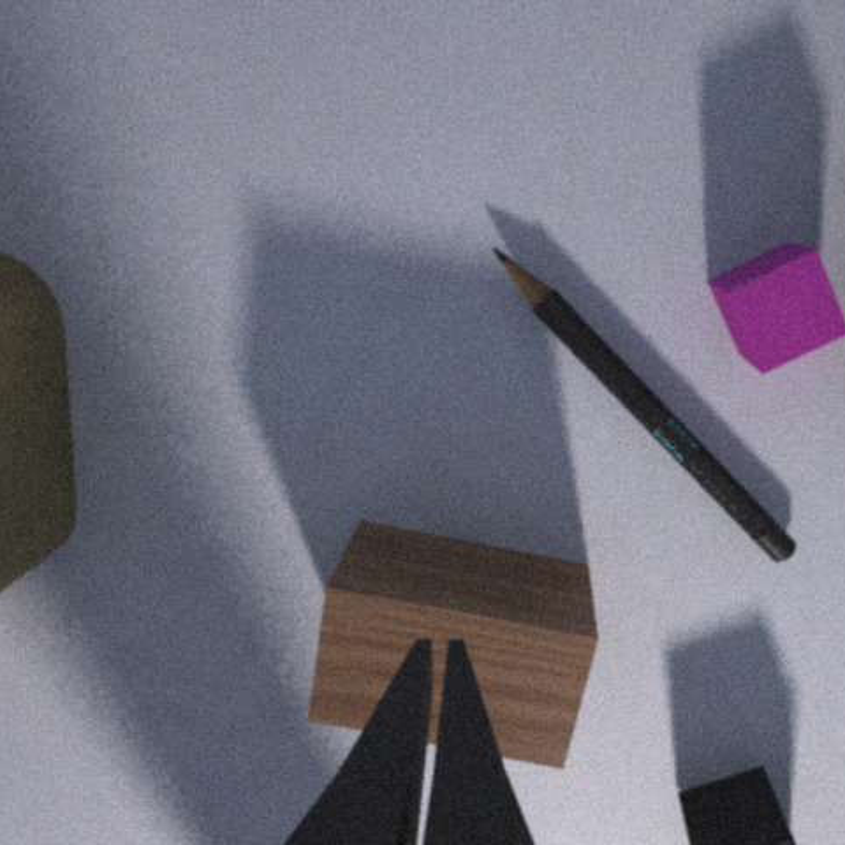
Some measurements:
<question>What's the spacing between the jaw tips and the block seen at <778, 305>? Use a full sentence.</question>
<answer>Right now, the block seen at <778, 305> is 12.8 centimetres from the gripper tips.</answer>
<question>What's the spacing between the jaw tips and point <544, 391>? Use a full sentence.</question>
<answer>Right now, point <544, 391> is 11.0 centimetres from the gripper tips.</answer>
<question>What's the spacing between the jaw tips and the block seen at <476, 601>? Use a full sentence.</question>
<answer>Right now, the block seen at <476, 601> is 7.5 centimetres from the gripper tips.</answer>
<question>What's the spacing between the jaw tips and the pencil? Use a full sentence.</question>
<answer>Right now, the pencil is 11.2 centimetres from the gripper tips.</answer>
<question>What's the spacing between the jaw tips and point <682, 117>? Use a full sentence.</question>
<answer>Right now, point <682, 117> is 16.0 centimetres from the gripper tips.</answer>
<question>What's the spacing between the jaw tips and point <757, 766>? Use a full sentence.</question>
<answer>Right now, point <757, 766> is 18.6 centimetres from the gripper tips.</answer>
